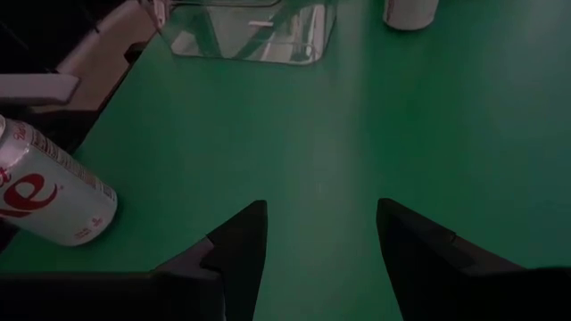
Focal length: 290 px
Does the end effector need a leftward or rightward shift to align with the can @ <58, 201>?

left

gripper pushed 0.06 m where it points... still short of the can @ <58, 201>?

yep

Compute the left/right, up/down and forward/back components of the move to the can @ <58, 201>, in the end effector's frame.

0.194 m left, 0.055 m down, 0.107 m forward

